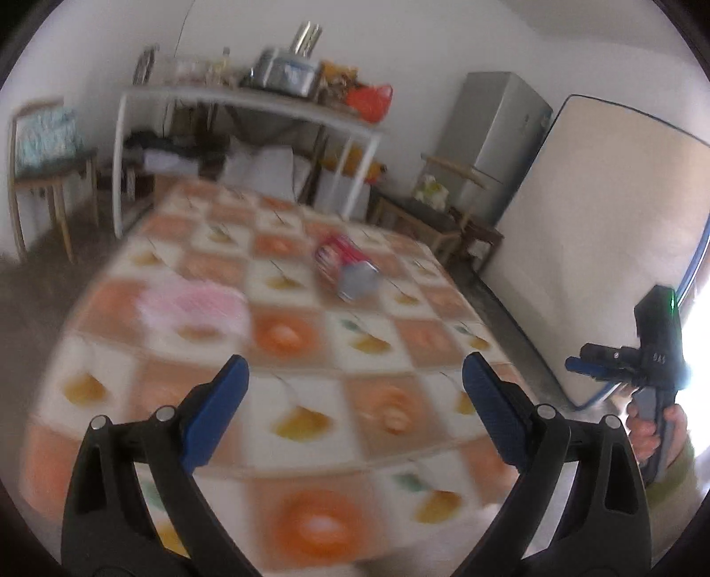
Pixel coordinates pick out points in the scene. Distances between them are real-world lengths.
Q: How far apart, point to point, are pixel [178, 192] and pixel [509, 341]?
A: It's about 65.1 in.
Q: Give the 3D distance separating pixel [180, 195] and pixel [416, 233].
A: approx 57.5 in
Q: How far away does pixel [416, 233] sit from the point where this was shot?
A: About 67.2 in.
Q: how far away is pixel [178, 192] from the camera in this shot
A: Around 18.5 in.
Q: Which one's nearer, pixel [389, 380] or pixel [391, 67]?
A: It looks like pixel [389, 380] is nearer.
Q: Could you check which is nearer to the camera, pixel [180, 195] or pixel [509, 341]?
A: Pixel [180, 195] is closer.
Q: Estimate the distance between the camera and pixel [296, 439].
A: Approximately 7.4 in.
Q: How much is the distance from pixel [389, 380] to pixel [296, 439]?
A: The distance is about 4.8 in.
